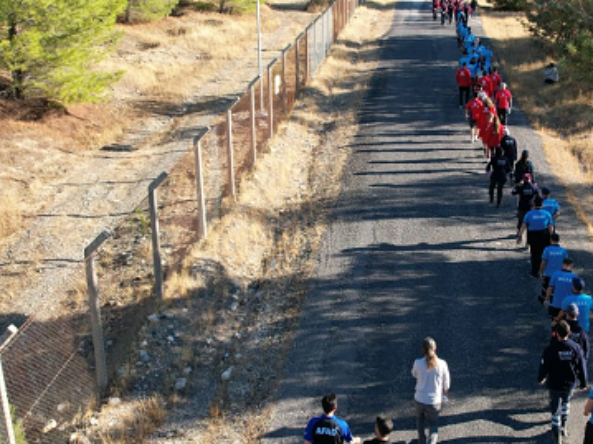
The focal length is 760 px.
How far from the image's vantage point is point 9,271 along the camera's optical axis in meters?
15.3

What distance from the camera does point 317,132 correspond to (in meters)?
23.4

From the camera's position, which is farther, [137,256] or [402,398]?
[137,256]

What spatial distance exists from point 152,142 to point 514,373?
1634cm

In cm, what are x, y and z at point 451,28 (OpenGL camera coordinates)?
(877, 1085, -4260)

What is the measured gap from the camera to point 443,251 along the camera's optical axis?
44.6 ft

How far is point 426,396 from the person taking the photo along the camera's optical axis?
7.81 metres

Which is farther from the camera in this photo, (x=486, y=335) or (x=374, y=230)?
(x=374, y=230)

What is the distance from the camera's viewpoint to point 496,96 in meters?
19.7

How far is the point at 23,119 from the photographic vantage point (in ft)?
79.7

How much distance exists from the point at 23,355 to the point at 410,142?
565 inches

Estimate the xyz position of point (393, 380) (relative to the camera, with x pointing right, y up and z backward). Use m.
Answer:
(1.25, -2.03, -9.62)

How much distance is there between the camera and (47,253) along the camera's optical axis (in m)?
16.0

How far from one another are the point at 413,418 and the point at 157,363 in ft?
12.6

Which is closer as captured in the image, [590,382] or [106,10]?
[590,382]

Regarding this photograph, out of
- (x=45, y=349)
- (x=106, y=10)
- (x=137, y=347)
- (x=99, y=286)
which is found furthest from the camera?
(x=106, y=10)

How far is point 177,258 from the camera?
13.4 metres

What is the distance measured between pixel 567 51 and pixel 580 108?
3.74m

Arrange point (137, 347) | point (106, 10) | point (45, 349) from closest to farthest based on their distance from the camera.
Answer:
1. point (45, 349)
2. point (137, 347)
3. point (106, 10)

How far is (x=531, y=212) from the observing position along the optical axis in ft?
39.9

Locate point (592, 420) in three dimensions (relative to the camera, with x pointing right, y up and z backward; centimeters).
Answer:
(304, -204, -751)

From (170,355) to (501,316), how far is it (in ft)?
16.0

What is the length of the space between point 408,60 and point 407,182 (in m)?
17.6
